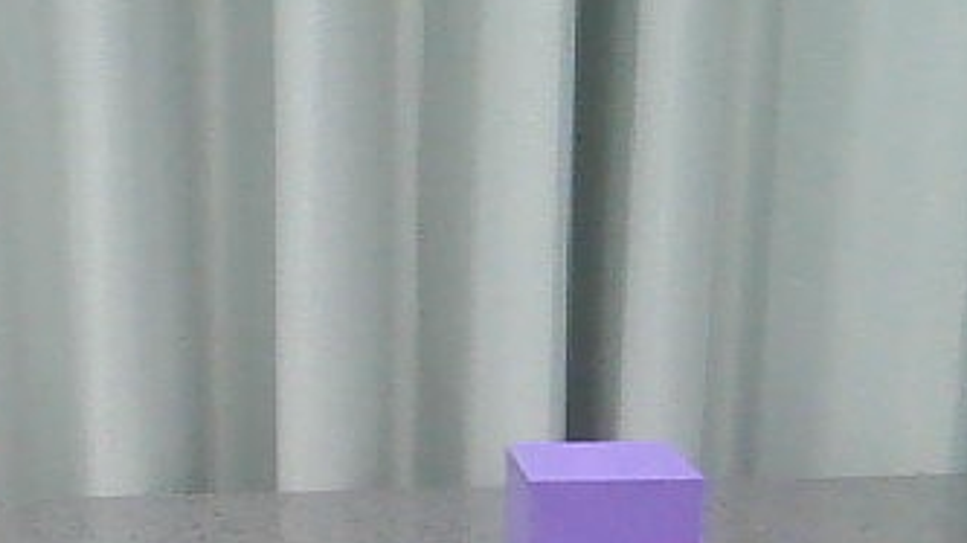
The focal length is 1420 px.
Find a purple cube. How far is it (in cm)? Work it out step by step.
Pixel: (605, 518)
Edges: (506, 541), (701, 541)
Apparent size = 701 - 506 = 195 px
Real size: about 6.8 cm
Depth = focal length * real size / apparent size = 1420 * 6.8 / 195 = 49.5 cm
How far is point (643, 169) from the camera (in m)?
0.703
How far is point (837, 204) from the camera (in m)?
0.721
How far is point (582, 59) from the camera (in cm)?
70.3
